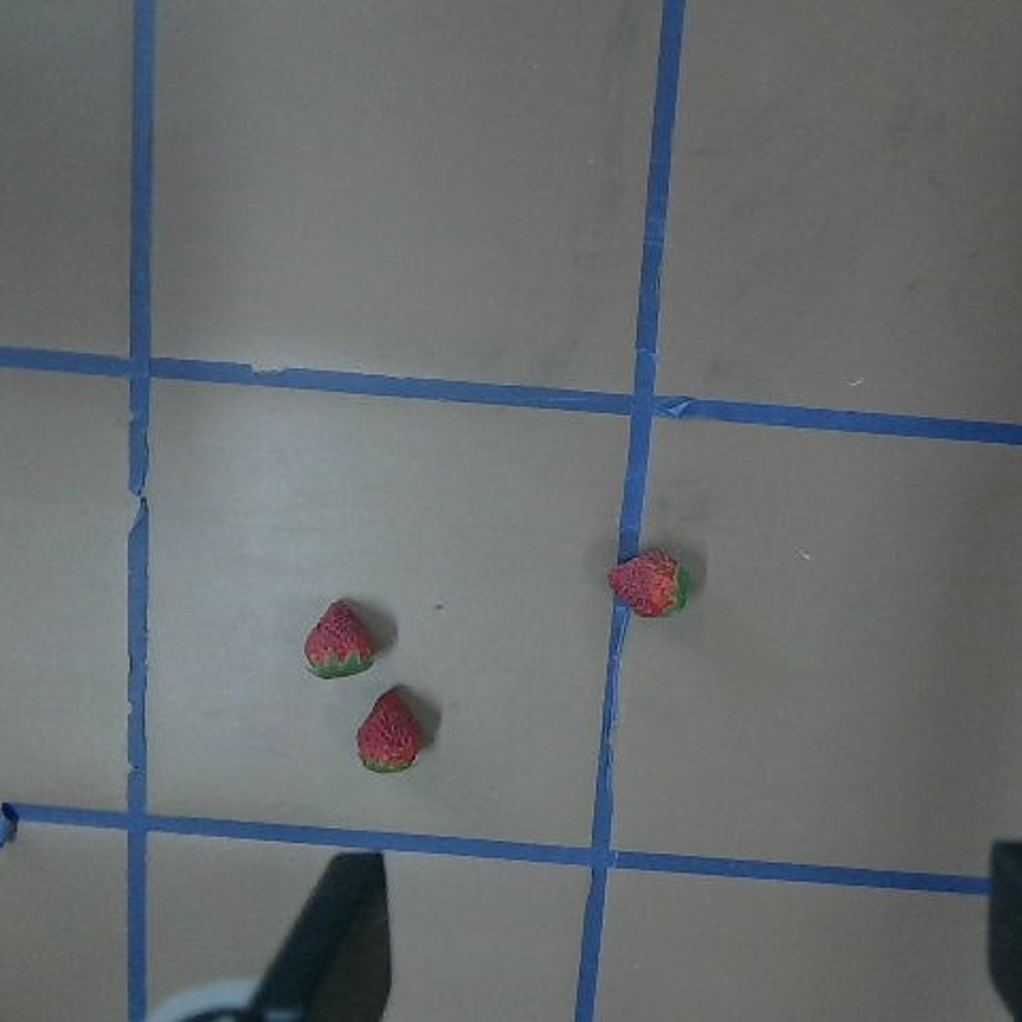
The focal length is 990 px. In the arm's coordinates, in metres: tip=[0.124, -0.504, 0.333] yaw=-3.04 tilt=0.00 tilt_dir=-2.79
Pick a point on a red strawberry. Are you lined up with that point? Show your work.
Red strawberry: pixel (388, 735)
Spot straight below the gripper: (638, 566)
Offset right in the image: about -0.124 m
Offset up in the image: about -0.081 m
Image right, in the arm's axes = (cos(yaw), sin(yaw)) = (cos(-3.04), sin(-3.04)) = (-0.995, -0.101)
Image up, in the arm's axes = (-sin(yaw), cos(yaw)) = (0.101, -0.995)
Move = offset right * image right + offset up * image up = -0.124 * (-0.995, -0.101) + (-0.081) * (0.101, -0.995) = (0.115, 0.093) m
Target = tip + move = (0.124, -0.504) + (0.115, 0.093) = (0.239, -0.411) m
Length of the move = sqrt(0.115^2 + 0.093^2) = 0.148 m
Lined up (within 0.02 m)? 0.148 >= 0.02, so no
